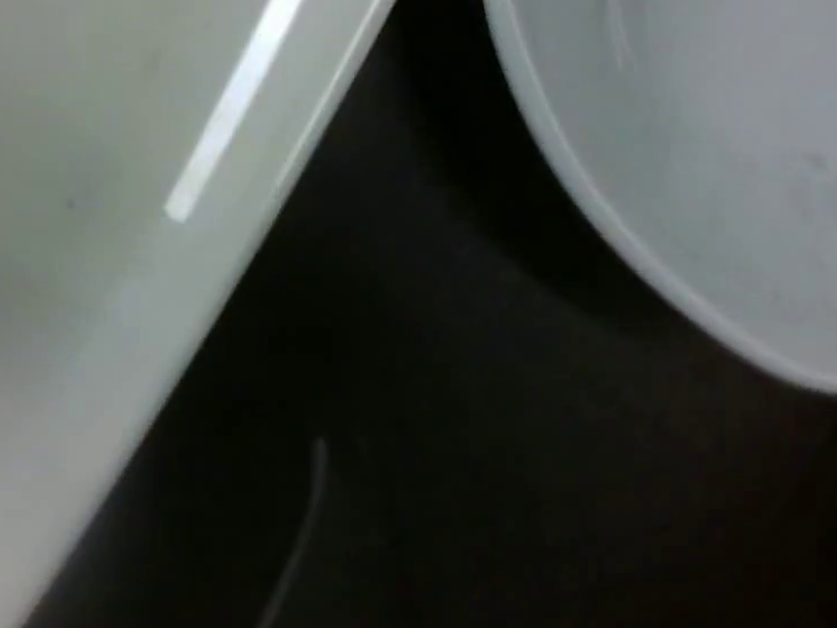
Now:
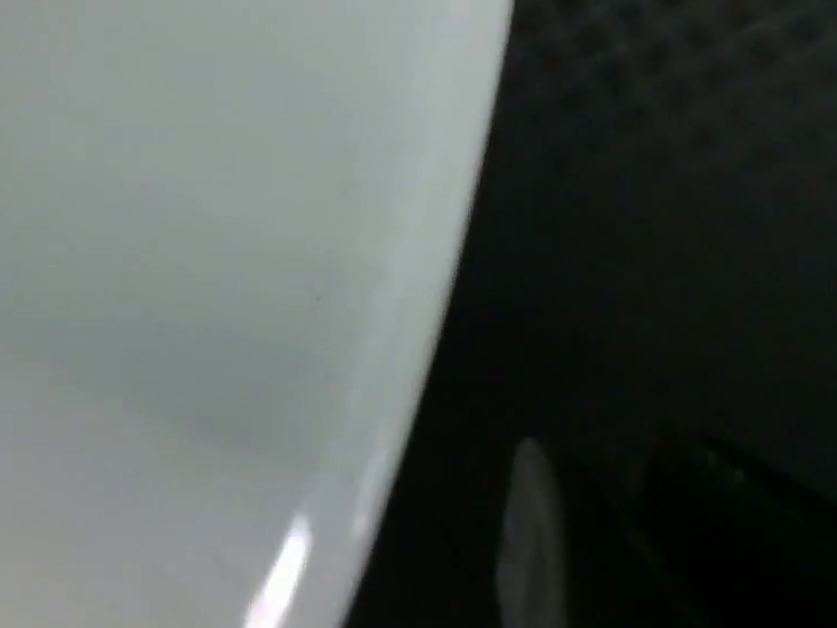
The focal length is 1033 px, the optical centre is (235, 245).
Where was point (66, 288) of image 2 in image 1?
out of view
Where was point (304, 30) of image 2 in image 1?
out of view
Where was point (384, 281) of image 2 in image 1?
[172, 181]
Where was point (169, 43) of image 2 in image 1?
out of view
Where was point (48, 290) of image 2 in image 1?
out of view
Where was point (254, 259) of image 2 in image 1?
out of view
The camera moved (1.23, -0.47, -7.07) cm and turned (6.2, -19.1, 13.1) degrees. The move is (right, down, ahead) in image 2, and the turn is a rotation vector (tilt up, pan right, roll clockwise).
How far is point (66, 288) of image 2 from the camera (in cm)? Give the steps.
Match in image 1: out of view, so can't triangulate
Estimated depth ≈ 26.1 cm
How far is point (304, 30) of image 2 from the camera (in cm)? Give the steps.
Match in image 1: out of view, so can't triangulate
Estimated depth ≈ 24.0 cm
